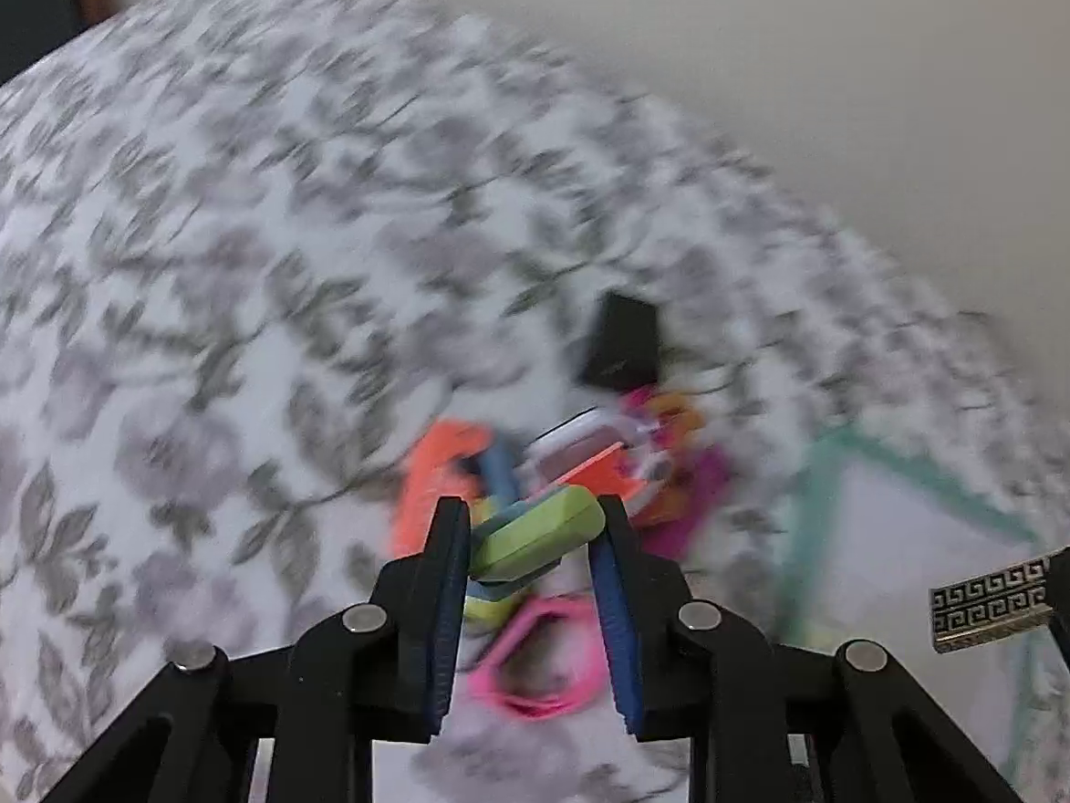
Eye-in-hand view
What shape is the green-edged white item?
Roughly rectangular
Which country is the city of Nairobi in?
Nairobi is in Kenya.
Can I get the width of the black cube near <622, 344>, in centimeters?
4.2 cm.
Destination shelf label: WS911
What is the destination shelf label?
The destination shelf label is WS911.
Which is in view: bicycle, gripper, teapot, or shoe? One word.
Gripper
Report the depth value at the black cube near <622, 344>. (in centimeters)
28.8 cm.
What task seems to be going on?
Picking up small objects
